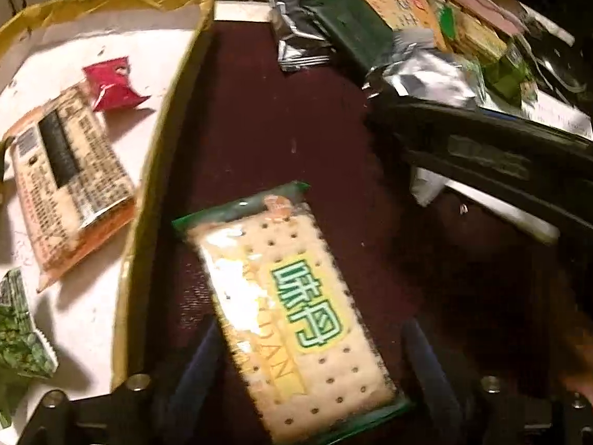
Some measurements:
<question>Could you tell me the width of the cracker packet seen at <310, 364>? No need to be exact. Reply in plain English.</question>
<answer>Measured across, the cracker packet seen at <310, 364> comes to 5 centimeters.</answer>
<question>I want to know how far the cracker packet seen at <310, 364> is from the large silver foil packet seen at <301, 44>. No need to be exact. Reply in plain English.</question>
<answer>The cracker packet seen at <310, 364> and the large silver foil packet seen at <301, 44> sit about 19 centimeters from each other.</answer>
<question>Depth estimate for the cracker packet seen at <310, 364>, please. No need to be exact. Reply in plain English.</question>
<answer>The depth of the cracker packet seen at <310, 364> is 12 centimeters.</answer>
